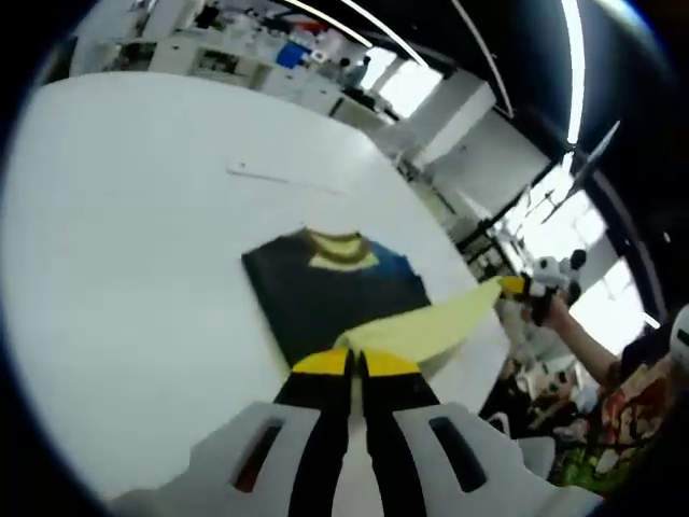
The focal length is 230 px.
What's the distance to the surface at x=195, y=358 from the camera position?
around 159 mm
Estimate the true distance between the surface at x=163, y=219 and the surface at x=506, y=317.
around 1870 mm
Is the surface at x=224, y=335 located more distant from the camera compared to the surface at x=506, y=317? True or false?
false
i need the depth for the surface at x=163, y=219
around 212 mm
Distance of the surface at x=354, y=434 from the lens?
around 197 mm
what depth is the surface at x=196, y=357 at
around 161 mm
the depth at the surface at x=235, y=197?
around 313 mm
